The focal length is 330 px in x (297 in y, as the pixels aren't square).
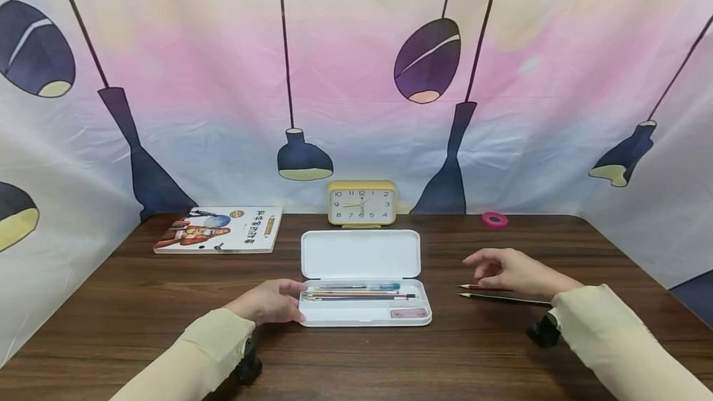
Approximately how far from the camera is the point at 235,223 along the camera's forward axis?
2.321 feet

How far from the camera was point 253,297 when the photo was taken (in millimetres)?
419

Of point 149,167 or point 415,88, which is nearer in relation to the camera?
point 415,88

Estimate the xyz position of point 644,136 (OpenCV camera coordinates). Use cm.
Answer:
(50.2, -12.3, 62.0)

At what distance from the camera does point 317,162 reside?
0.666 meters

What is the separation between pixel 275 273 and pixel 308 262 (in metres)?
0.081

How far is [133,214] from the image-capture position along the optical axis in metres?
0.677

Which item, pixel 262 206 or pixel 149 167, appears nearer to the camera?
pixel 149 167

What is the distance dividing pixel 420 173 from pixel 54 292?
2.202ft

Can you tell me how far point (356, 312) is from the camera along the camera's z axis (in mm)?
500

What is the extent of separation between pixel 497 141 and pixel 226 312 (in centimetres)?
55.5

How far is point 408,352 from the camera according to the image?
460 mm

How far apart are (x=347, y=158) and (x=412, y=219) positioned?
0.731 feet

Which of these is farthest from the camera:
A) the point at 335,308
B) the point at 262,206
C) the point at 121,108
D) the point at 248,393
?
the point at 262,206

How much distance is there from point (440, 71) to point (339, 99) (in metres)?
0.166

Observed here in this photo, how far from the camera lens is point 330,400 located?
0.398 metres

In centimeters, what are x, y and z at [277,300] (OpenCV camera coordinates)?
(-10.7, 14.9, 43.8)

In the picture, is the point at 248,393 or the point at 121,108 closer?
the point at 248,393

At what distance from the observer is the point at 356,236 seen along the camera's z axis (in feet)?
1.875

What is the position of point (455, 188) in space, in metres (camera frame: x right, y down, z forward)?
(0.207, -0.028, 0.717)

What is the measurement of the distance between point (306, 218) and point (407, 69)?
41.3 centimetres

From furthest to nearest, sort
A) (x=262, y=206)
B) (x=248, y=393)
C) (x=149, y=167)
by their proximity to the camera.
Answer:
1. (x=262, y=206)
2. (x=149, y=167)
3. (x=248, y=393)

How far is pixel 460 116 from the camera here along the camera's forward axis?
60.1 centimetres
